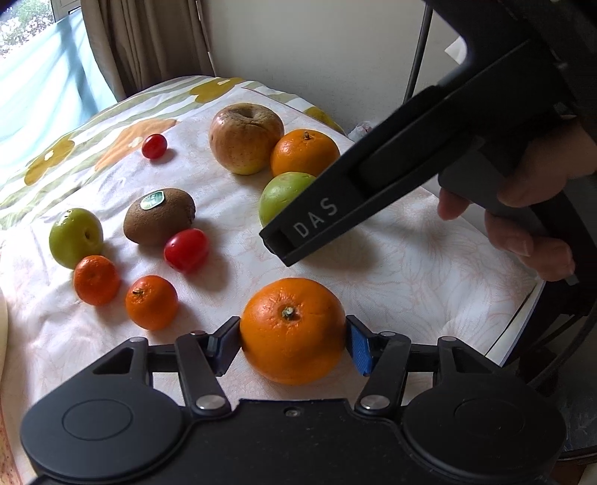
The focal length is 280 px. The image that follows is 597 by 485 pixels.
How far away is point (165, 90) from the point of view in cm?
91.3

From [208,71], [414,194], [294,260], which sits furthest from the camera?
[208,71]

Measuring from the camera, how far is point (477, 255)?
176mm

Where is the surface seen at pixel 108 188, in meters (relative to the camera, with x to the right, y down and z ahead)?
(-0.206, -0.079, 0.256)

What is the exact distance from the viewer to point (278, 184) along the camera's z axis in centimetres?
18.0

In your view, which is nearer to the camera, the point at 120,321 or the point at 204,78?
the point at 120,321

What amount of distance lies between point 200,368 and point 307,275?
0.116 m

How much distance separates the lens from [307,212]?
86 mm

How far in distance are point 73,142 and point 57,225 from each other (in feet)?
2.985

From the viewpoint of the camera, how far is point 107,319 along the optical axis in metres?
0.169

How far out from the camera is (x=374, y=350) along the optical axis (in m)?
0.099

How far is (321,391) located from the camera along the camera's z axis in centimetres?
14.1

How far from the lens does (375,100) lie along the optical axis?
71.0cm

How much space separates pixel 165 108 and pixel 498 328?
3.451ft

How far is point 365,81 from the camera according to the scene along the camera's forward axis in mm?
688

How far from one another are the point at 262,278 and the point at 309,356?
0.273 ft

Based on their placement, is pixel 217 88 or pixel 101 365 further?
pixel 217 88

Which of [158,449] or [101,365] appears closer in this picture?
[158,449]

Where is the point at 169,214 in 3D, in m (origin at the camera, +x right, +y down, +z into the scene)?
(-0.090, -0.033, 0.188)

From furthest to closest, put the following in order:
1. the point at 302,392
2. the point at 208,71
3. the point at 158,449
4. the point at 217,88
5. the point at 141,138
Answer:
the point at 208,71 → the point at 217,88 → the point at 141,138 → the point at 302,392 → the point at 158,449

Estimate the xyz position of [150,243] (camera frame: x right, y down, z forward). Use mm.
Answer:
(-108, -12, 192)

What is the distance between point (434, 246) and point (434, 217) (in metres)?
0.029

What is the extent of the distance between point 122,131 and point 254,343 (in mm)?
938
